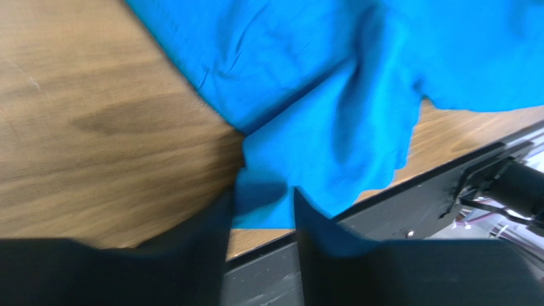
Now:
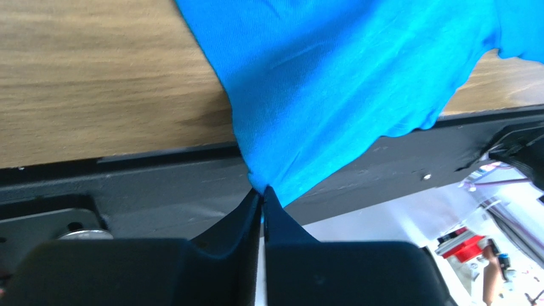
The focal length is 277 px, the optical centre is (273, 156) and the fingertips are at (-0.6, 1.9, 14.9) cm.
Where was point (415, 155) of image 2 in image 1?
[387, 221]
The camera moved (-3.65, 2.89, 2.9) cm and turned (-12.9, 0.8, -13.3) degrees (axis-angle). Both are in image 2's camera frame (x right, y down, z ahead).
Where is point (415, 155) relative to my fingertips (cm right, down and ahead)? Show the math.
In image 1: (387, 221)
Lens distortion: small
Corrected for the turn = (387, 221) rotated by (12.9, -0.8, 13.3) degrees = (368, 181)
Disparity in x = 368 - 415 = -47 px
Pixels from centre = 368 - 273 = 95 px
Depth = (focal length × move right - pixels from centre × move ahead) / disparity = (277 × (-3.65) - 95 × 2.9) / (-47) = (-1011.05 - 275.5) / (-47) = -1286.55 / (-47) = 27.4 cm
Right of the camera ≈ 14.2 cm
Down from the camera ≈ -0.1 cm
Offset = (right, down, depth) - fingertips = (14.2, -0.1, 27.4) - (-0.6, 1.9, 14.9) = (14.8, -2.0, 12.5) cm
Would closing now pinch that exact spot? no
